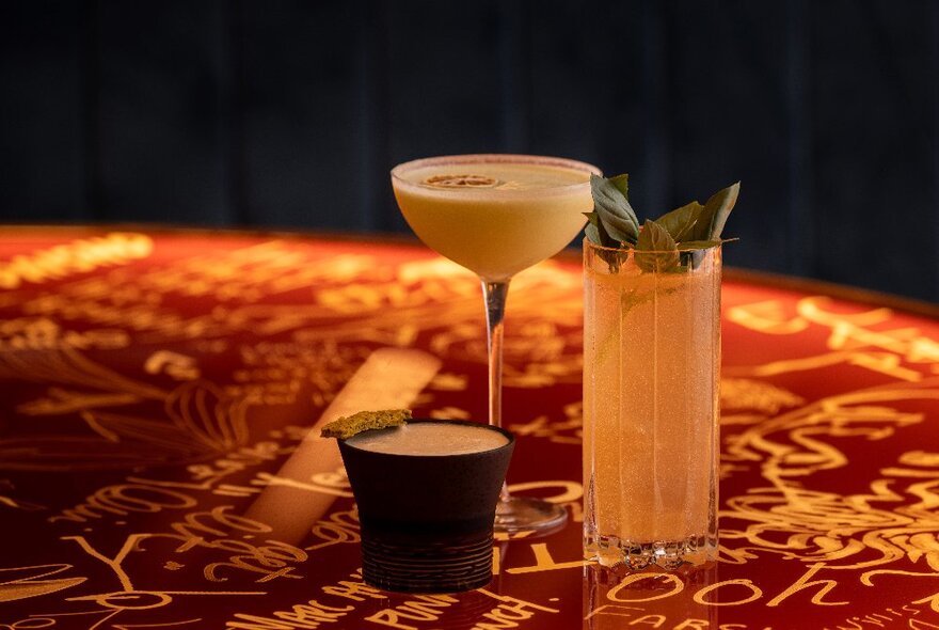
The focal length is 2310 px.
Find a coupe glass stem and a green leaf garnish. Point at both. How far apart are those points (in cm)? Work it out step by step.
Coupe glass stem: at (495, 352), depth ≈ 112.5 cm
Green leaf garnish: at (659, 231), depth ≈ 96.3 cm
Offset in the image plane ≈ 8.6 cm
Depth offset = 112.5 − 96.3 = 16.2 cm
Distance = √(offset in the image plane² + depth offset²) = √(8.6² + 16.2²) = 18.3 cm
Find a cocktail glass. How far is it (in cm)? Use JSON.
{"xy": [497, 248], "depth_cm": 111.7}
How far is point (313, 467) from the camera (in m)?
1.142
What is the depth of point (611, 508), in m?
0.985
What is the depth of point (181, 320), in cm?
150.2
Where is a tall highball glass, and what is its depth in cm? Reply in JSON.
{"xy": [651, 406], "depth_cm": 97.6}
